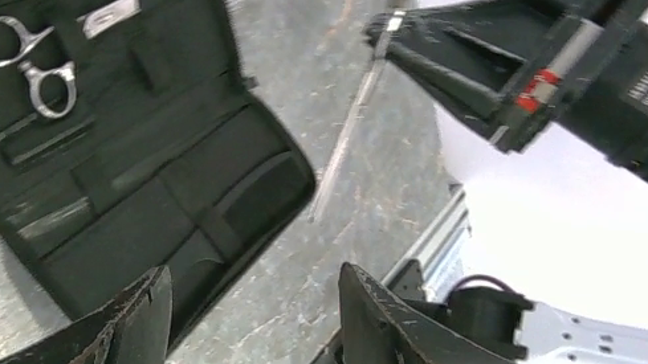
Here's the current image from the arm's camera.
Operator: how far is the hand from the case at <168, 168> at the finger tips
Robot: 20.5 cm
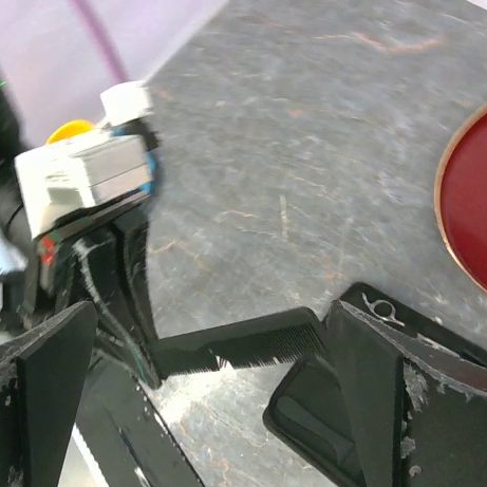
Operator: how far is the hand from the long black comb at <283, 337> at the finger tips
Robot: 6.6 cm
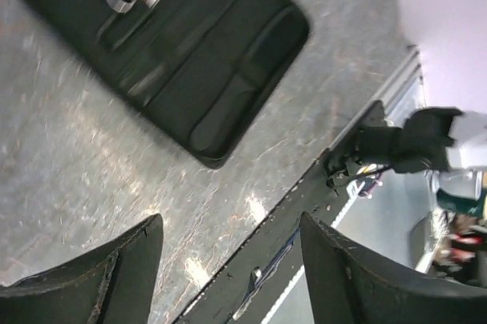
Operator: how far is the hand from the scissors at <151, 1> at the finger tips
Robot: 22.2 cm
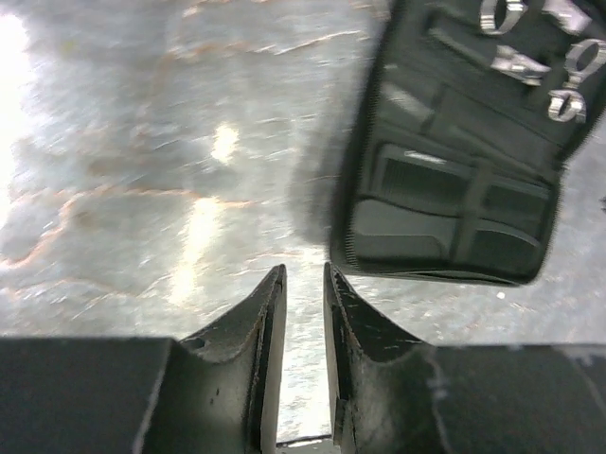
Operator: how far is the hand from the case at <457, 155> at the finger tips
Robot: 15.7 cm
